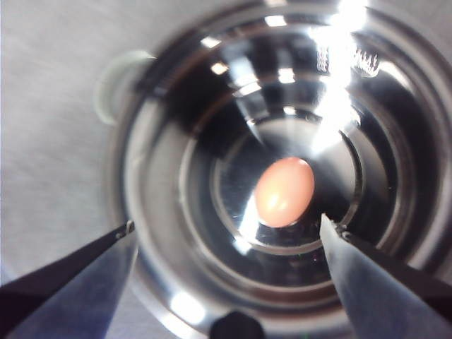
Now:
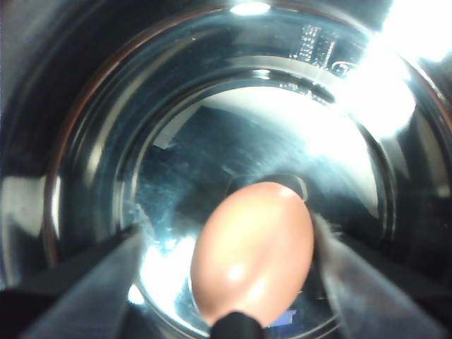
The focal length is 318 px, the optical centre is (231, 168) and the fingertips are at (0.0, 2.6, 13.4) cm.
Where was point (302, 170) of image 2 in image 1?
[310, 157]
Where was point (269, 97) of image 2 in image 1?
[292, 125]
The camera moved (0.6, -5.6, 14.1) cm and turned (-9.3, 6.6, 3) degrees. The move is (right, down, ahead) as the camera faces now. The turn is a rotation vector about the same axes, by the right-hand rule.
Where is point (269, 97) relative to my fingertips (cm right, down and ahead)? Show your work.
In image 1: (292, 125)
Lens distortion: small
Corrected for the turn = (292, 125) rotated by (9.3, -6.6, -3) degrees = (252, 70)
Shift in y = 70 - 97 = -27 px
Pixels from centre = 70 - 168 = -98 px
Depth = (focal length × move down - pixels from centre × move ahead) / shift = (318 × (-5.6) - (-98) × 14.1) / (-27) = (-1780.8 - (-1381.8)) / (-27) = -399 / (-27) = 14.8 cm
Right of the camera = (x - centre x) × depth / focal length = (269 - 231) × 14.8 / 318 = 1.8 cm
Down from the camera = (y - centre y) × depth / focal length = (97 - 168) × 14.8 / 318 = -3.3 cm
From the fingertips = (right, down, depth) - fingertips = (1.8, -3.3, 14.8) - (0.0, 2.6, 13.4) = (1.8, -5.9, 1.4) cm
Between the fingers? no
